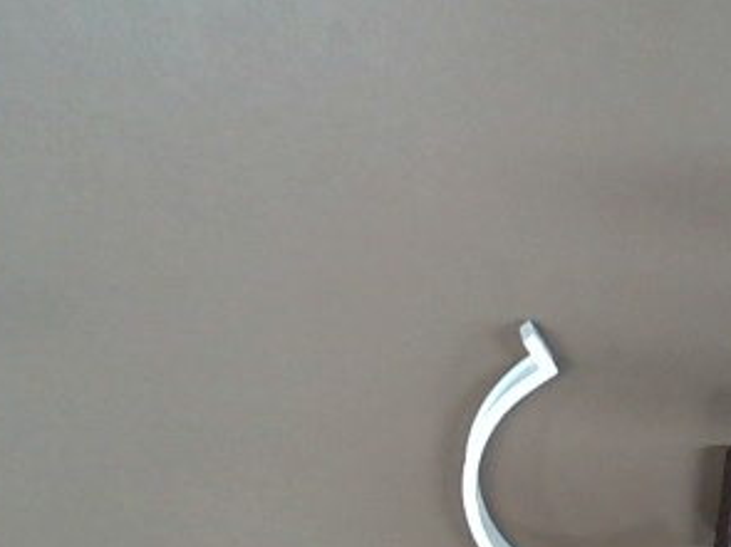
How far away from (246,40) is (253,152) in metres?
0.055

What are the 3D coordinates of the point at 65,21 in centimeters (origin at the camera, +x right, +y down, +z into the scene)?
(-14.4, -12.3, 51.4)

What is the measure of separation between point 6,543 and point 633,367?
37.4cm

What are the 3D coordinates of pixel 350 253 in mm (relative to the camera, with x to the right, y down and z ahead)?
(-6, -10, 518)

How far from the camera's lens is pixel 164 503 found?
1.853 feet

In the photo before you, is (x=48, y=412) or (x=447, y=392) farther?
(x=48, y=412)

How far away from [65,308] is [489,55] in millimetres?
263

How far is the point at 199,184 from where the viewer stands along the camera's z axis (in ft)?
1.712

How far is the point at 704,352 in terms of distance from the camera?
501 millimetres

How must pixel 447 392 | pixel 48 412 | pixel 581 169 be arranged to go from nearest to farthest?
pixel 581 169
pixel 447 392
pixel 48 412

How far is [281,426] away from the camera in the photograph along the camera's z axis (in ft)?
1.787

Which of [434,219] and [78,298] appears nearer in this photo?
[434,219]

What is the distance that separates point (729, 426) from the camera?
0.507 metres

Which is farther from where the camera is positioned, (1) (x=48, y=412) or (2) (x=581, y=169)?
(1) (x=48, y=412)

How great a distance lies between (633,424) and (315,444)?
17.8cm

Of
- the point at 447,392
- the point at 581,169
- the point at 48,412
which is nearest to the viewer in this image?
the point at 581,169

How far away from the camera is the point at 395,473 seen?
0.541 metres

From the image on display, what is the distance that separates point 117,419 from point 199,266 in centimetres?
10.2

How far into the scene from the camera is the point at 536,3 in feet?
1.565

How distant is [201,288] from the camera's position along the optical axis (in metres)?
0.534

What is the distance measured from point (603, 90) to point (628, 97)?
0.013 metres

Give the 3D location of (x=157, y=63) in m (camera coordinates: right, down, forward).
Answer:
(-0.101, -0.104, 0.511)

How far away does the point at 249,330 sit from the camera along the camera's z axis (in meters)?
0.535
